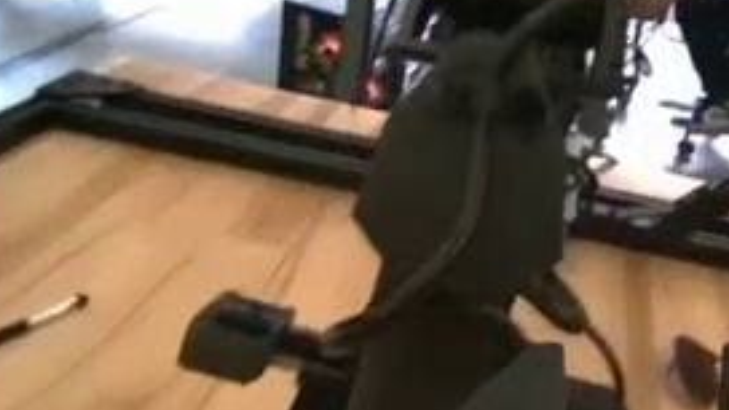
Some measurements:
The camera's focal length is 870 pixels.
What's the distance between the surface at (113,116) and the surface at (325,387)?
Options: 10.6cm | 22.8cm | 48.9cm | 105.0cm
48.9cm
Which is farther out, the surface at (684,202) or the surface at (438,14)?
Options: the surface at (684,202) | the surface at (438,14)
the surface at (684,202)
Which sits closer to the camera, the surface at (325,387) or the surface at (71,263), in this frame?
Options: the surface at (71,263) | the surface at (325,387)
the surface at (325,387)
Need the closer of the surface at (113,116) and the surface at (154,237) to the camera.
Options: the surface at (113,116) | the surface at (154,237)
the surface at (154,237)
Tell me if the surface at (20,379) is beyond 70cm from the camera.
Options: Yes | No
No
